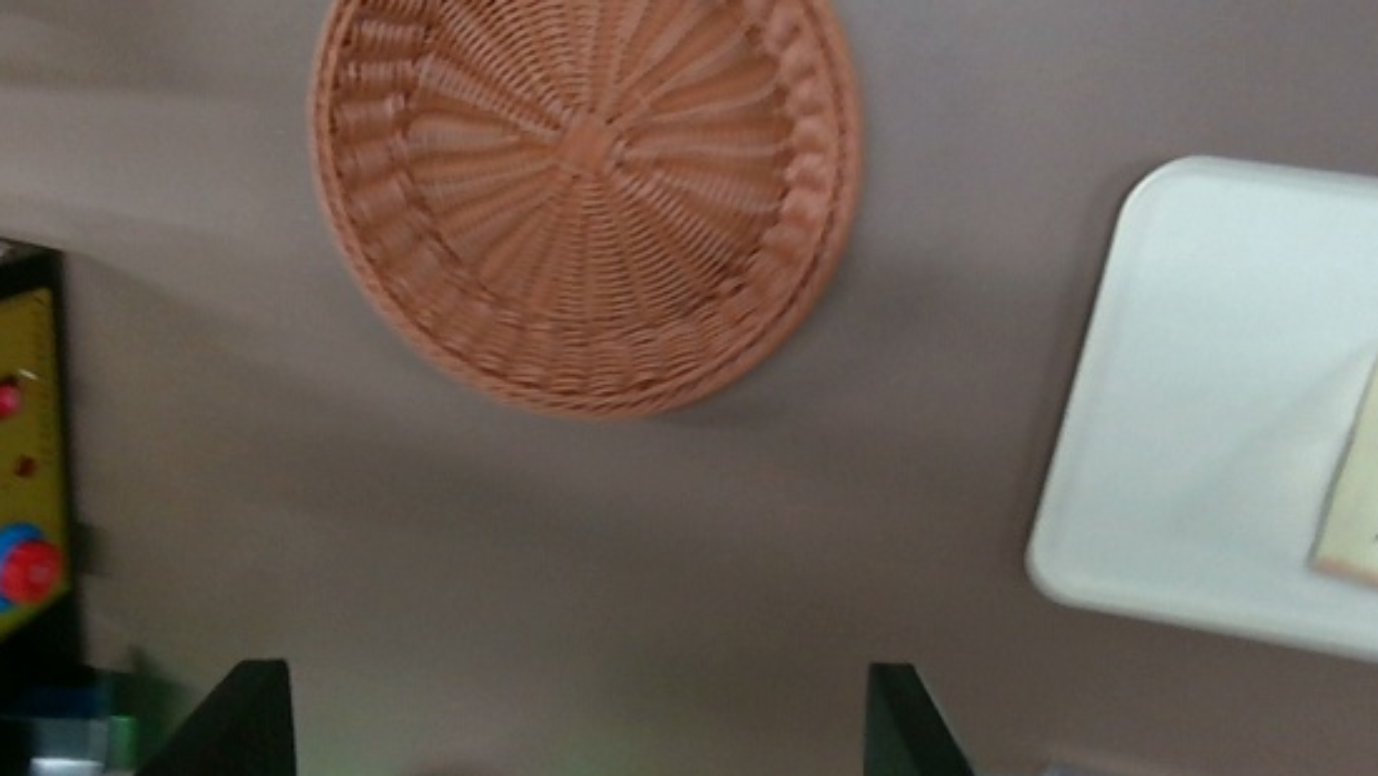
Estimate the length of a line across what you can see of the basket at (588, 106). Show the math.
Actual size ≈ 28.5 cm
Edges: (315, 129), (857, 129)
Size in pixels = 857 - 315 = 542 px
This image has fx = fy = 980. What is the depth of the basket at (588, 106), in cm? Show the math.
Distance from the camera = focal length * actual size / size in pixels = 980 * 28.5 / 542 = 51.5 cm
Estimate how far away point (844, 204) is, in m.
0.482
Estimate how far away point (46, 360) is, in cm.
63.3
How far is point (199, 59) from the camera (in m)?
0.577
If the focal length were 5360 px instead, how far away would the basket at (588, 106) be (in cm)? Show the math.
Distance from the camera = focal length * actual size / size in pixels = 5360 * 28.5 / 542 = 281.8 cm
